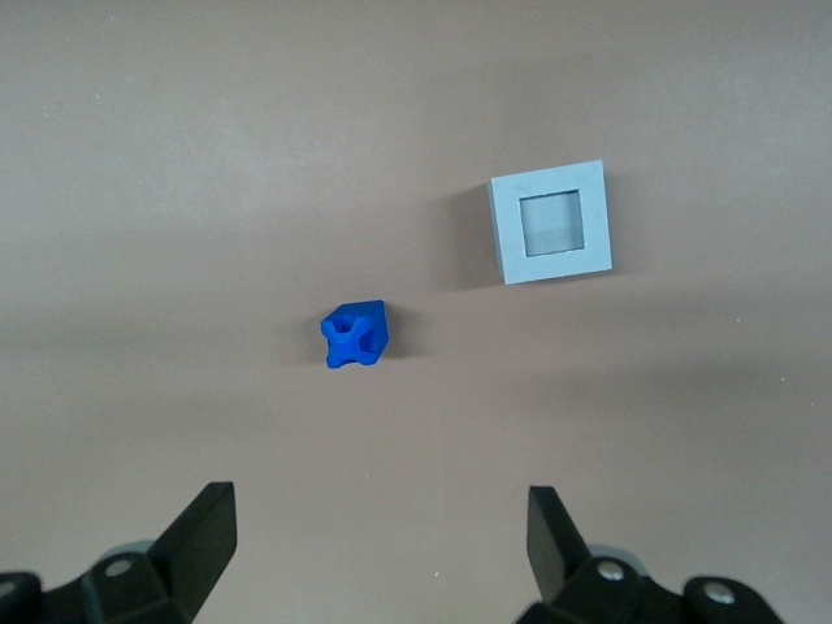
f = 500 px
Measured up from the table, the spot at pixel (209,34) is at 0.0 cm.
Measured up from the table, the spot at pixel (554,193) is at 7.3 cm.
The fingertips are 36.7 cm off the table.
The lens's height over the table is 50.8 cm.
